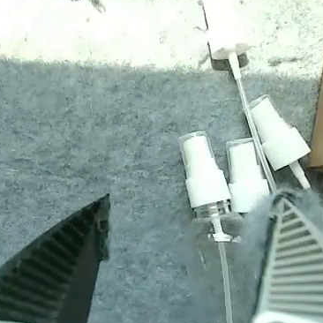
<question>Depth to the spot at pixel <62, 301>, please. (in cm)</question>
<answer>8.9</answer>
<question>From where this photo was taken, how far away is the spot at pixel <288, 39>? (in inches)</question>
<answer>10.0</answer>
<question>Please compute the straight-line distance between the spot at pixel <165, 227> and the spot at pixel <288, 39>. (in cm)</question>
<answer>13.8</answer>
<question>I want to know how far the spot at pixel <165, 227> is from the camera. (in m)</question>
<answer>0.244</answer>
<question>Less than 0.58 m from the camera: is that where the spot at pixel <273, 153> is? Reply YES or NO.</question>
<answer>YES</answer>
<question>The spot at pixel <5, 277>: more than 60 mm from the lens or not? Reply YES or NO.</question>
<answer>YES</answer>
